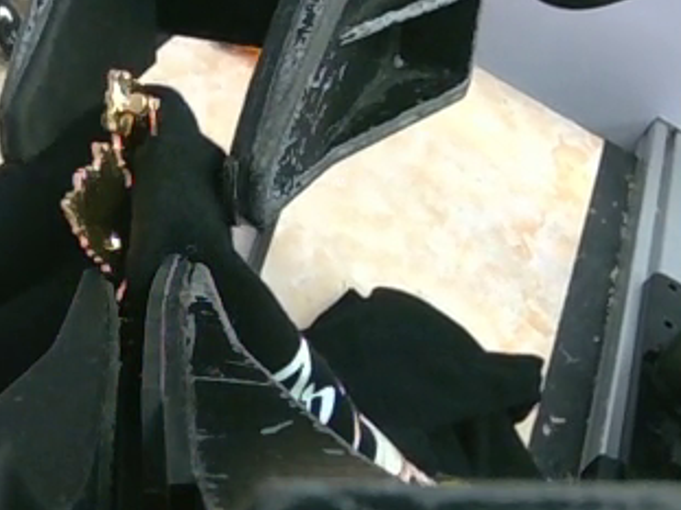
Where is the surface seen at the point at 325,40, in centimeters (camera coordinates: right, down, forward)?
(-0.3, -3.7, 16.5)

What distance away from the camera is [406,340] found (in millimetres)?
512

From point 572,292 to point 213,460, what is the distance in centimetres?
61.0

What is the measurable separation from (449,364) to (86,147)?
0.36 metres

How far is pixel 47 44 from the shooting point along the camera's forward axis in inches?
6.52

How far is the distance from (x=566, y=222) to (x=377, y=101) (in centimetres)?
54.0

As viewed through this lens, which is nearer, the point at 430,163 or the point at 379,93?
the point at 379,93

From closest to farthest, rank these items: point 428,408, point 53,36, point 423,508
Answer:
point 423,508
point 53,36
point 428,408

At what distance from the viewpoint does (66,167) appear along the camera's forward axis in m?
0.17

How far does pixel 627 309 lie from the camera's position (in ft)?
2.19

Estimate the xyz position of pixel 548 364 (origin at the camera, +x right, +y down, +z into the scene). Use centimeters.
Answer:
(12.1, 6.4, 61.2)

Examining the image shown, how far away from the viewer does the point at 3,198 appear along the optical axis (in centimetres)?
17.9

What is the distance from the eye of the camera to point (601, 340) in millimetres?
649

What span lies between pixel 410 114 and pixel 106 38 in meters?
0.07

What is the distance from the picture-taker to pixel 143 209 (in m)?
0.14

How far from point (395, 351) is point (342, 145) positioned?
0.33 m

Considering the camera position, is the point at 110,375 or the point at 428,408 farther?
the point at 428,408

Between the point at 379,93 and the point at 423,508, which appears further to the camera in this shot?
the point at 379,93

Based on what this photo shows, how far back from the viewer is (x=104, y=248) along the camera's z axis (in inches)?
5.64

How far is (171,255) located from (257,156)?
2.3 cm

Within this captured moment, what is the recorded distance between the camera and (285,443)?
86 mm

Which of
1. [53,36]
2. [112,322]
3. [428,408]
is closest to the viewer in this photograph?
[112,322]

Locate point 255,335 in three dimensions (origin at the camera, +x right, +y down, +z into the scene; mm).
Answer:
(-14, 13, 157)
